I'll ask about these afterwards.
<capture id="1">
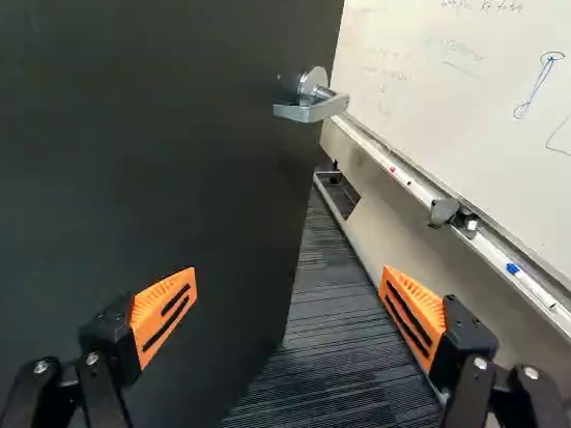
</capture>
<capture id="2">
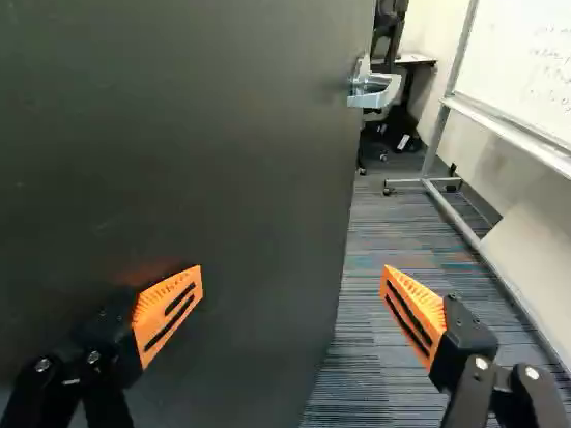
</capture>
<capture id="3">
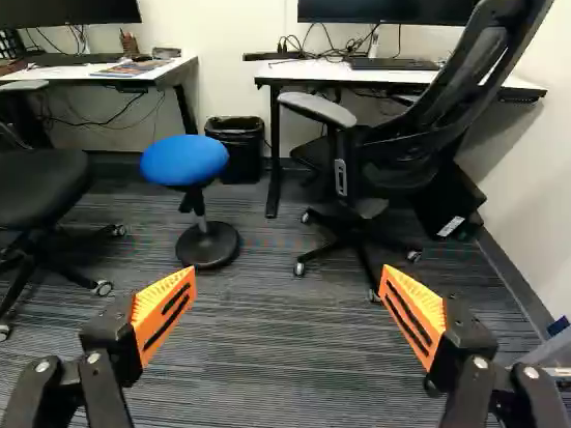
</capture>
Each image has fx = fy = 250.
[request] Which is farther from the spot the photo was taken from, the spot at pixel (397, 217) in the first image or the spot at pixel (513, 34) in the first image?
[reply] The spot at pixel (397, 217) in the first image
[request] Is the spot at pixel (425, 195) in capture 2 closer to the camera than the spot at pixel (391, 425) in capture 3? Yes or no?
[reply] No
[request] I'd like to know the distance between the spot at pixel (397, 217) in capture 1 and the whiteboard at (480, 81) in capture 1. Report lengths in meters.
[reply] 0.680 m
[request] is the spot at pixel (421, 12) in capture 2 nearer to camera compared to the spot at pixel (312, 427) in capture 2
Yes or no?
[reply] No
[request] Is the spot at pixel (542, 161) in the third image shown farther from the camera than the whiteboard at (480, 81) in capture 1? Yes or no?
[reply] Yes
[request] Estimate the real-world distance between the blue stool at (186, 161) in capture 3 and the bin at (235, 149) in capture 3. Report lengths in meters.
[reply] 0.790 m
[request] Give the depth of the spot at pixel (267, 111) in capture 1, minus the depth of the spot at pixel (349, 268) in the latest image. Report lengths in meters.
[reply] -0.860 m
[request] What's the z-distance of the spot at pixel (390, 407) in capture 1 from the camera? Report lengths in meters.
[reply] 0.914 m
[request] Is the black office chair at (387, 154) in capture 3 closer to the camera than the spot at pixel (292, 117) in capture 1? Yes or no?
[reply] No
